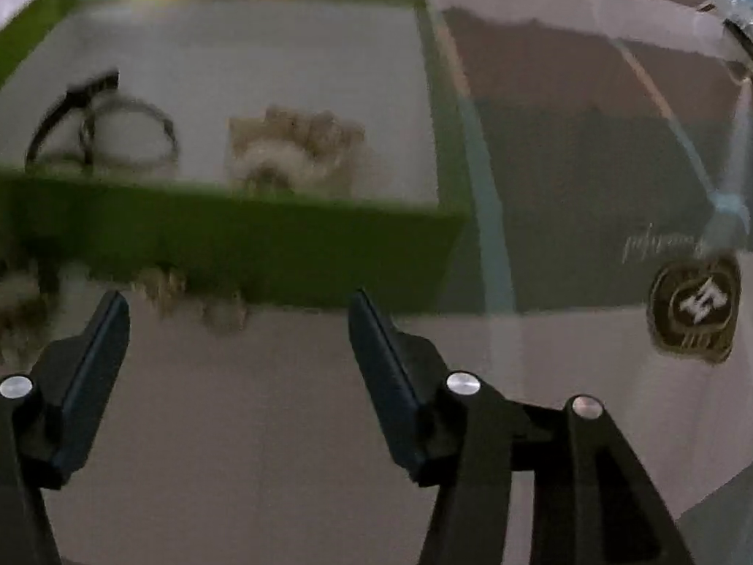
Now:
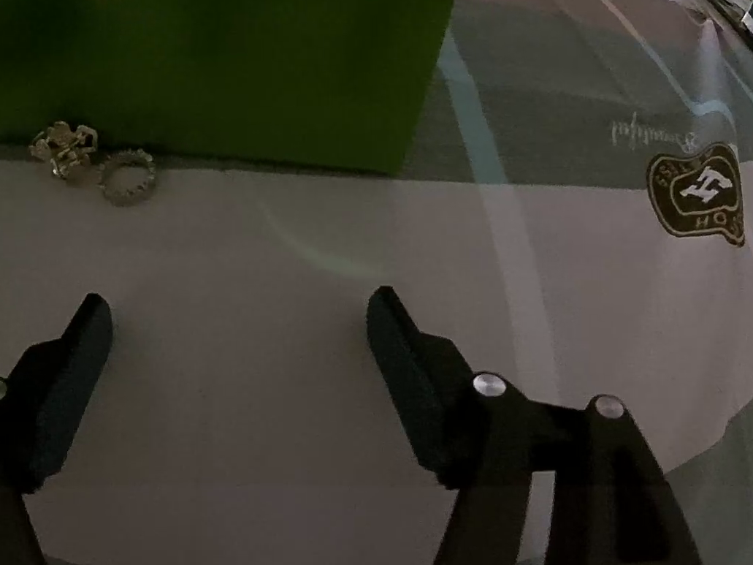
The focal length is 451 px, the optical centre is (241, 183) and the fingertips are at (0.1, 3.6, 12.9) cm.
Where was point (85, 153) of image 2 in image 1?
[177, 291]
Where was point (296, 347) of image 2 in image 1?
[331, 446]
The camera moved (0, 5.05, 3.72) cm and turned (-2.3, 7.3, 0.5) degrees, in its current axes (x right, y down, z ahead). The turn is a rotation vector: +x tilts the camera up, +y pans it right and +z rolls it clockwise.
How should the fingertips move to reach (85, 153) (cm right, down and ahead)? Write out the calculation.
Match in image 1: (177, 291)
Lens distortion: small
With the camera's turn undone = (177, 291) rotated by (2.3, -7.3, -0.5) degrees = (119, 275)
Disparity in y = 275 - 153 = 122 px
Pixels from centre = 275 - 183 = 92 px
Depth = (focal length * move down - pixels from centre * move ahead) / disparity = (451 * 5.05 - 92 * 3.72) / 122 = (2277.55 - 342.24) / 122 = 1935.31 / 122 = 15.9 cm
Right of the camera: about -5.7 cm
Down from the camera: about -1.1 cm
From the fingertips = (right, down, depth) - fingertips = (-5.7, -1.1, 15.9) - (0.1, 3.6, 12.9) = (-5.8, -4.7, 3.0) cm
Between the fingers? no
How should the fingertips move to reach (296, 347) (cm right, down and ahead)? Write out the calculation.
Match in image 1: (331, 446)
Lens distortion: too large to triangulate
Depth by eye: about 11.5 cm
Right of the camera: about 1.5 cm
Down from the camera: about 4.4 cm
From the fingertips = (right, down, depth) - fingertips = (1.5, 4.4, 11.5) - (0.1, 3.6, 12.9) = (1.4, 0.8, -1.4) cm
Between the fingers? yes
